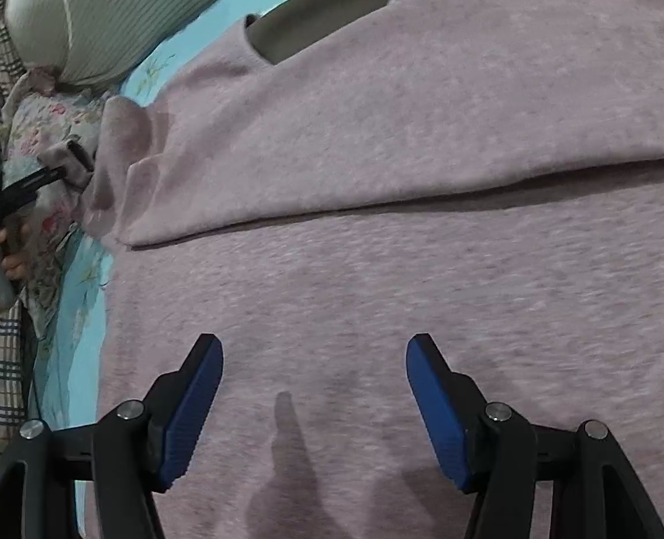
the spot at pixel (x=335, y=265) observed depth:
19 cm
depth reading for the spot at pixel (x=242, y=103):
27 cm
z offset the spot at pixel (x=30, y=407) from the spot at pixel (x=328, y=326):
24 cm
